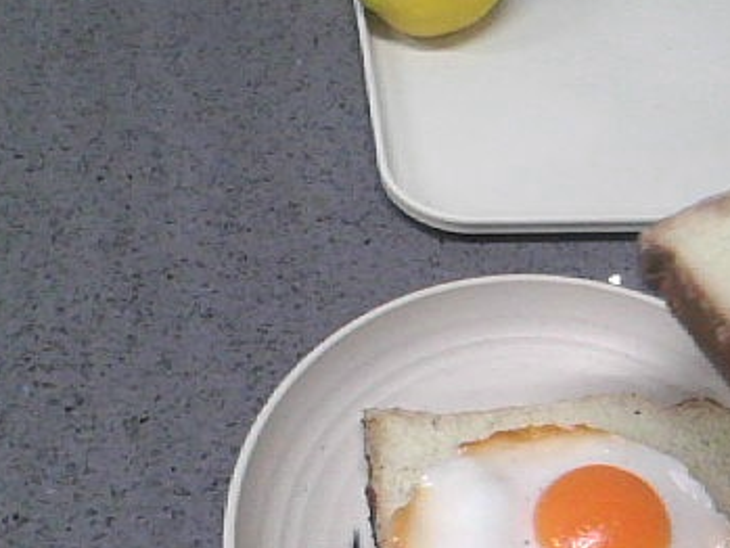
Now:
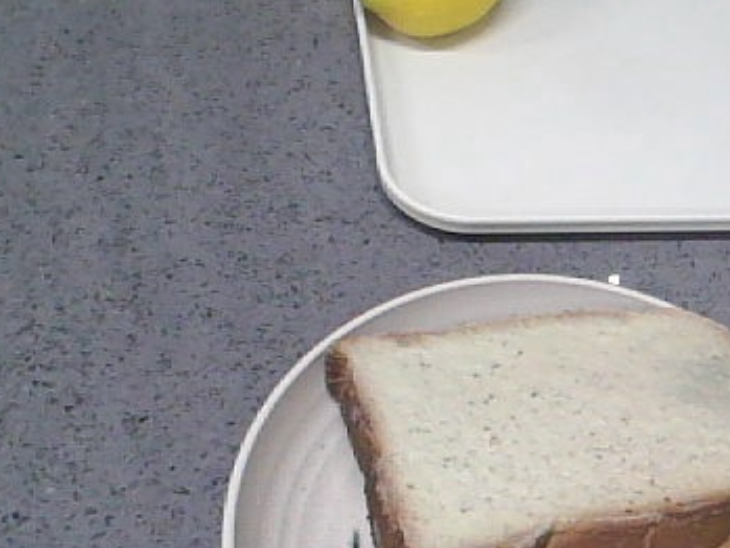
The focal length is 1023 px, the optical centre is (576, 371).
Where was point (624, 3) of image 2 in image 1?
[625, 2]
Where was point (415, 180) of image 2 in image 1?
[415, 181]
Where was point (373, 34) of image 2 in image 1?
[373, 34]
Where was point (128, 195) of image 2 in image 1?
[128, 195]
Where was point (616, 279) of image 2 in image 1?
[616, 279]
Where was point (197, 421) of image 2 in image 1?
[197, 422]
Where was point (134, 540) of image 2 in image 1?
[135, 542]
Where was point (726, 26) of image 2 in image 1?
[727, 25]
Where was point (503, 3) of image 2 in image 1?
[503, 2]
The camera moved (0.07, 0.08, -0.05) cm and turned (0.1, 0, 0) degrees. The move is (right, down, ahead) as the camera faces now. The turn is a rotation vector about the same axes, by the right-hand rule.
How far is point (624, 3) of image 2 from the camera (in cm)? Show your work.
Match in image 1: (625, 2)
Lens distortion: small
With the camera's turn undone = (625, 2) rotated by (-0.1, 0, 0) degrees = (625, 4)
Disparity in x = 625 - 624 = 1 px, too small to triangulate
Estimated depth: about 54.0 cm
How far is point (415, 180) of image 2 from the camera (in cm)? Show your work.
Match in image 1: (415, 181)
Lens distortion: small
With the camera's turn undone = (415, 181) rotated by (-0.1, 0, 0) degrees = (415, 183)
Disparity in y = 183 - 180 = 3 px, too small to triangulate
Estimated depth: about 42.3 cm
